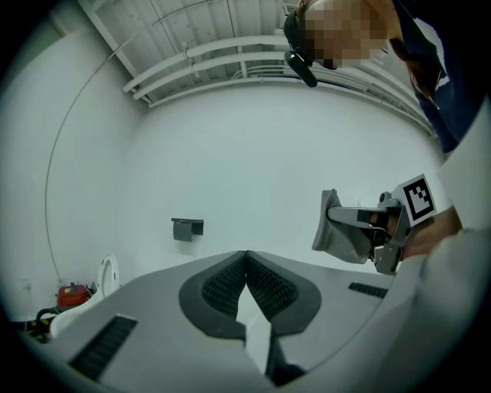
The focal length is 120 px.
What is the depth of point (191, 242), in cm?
74.7
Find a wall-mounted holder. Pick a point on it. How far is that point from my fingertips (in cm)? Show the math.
Where the fingertips would meet: at (253, 248), depth ≈ 11.0 cm
Wall-mounted holder: at (187, 229), depth ≈ 65.6 cm
Forward = object depth - fingertip depth = 65.6 - 11.0 = 54.6 cm
Right of the fingertips ≈ -36.5 cm
Down from the fingertips ≈ 15.4 cm
Straight-line distance = √(forward² + right² + down²) = √(54.6² + (-36.5)² + 15.4²) = 67.5 cm
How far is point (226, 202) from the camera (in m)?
0.799
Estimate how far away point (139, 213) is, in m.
0.865
